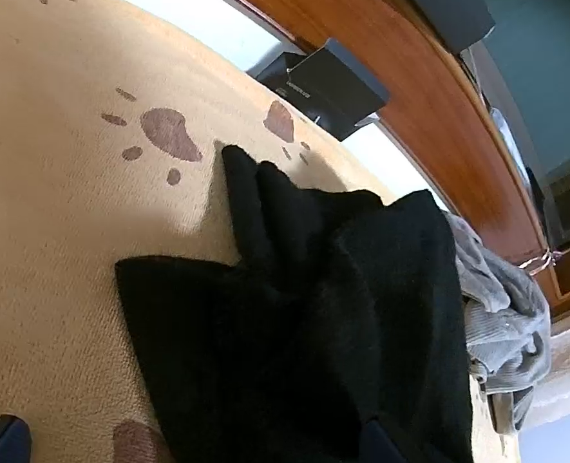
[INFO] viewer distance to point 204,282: 0.15 m
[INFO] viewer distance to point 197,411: 0.13 m
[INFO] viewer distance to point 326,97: 0.36 m
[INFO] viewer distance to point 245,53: 0.35 m
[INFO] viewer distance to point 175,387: 0.13 m
